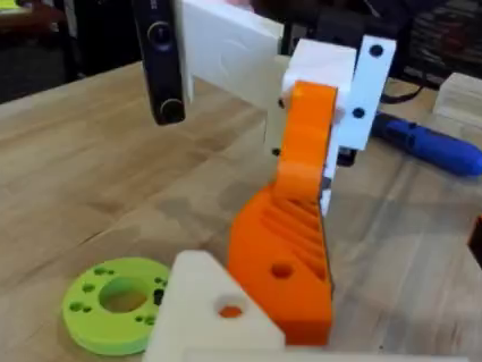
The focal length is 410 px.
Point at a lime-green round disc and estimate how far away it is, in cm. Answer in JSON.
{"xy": [110, 333], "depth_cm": 29.3}
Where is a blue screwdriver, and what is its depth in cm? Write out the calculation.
Location: (448, 152)
Opposite edges: (430, 162), (440, 133)
Apparent size = √((440 - 430)² + (162 - 133)²) = 31 px
Actual size ≈ 4.2 cm
Depth = focal length × actual size / apparent size = 410 × 4.2 / 31 = 55.5 cm
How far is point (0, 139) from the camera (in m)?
0.508
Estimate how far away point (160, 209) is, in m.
0.439
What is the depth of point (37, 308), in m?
0.322
